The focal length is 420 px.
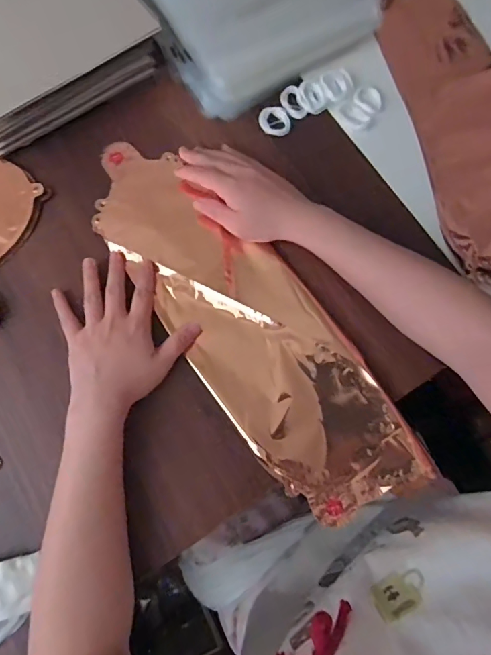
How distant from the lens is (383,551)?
1.106 ft

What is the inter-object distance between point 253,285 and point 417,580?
0.28m

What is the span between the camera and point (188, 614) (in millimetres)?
581

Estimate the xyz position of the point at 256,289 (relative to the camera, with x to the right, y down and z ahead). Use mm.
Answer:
(11, -37, 417)

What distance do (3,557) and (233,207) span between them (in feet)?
1.20

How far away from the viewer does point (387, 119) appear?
46.2 centimetres

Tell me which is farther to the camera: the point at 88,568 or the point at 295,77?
the point at 295,77

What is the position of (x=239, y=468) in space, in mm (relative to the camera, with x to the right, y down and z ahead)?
(-5, 128, 384)

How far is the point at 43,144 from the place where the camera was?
45.1 cm

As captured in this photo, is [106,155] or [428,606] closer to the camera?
[428,606]

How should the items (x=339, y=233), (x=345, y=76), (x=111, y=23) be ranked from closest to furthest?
(x=339, y=233), (x=111, y=23), (x=345, y=76)

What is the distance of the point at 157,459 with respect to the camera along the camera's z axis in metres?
0.38

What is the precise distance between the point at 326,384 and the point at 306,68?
0.36 metres

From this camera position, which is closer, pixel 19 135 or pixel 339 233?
pixel 339 233

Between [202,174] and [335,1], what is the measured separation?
0.26 metres

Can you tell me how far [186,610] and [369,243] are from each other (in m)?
0.54

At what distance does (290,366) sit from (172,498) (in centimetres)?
15.9

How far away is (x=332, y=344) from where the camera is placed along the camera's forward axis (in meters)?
0.40

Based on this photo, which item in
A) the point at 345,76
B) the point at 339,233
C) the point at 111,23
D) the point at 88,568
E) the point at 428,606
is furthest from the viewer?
the point at 345,76

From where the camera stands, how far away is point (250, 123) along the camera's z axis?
469 mm

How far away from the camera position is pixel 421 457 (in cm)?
38.6

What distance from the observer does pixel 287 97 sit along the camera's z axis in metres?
0.47

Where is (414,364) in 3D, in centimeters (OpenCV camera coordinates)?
(16.2, 3.5, 40.5)
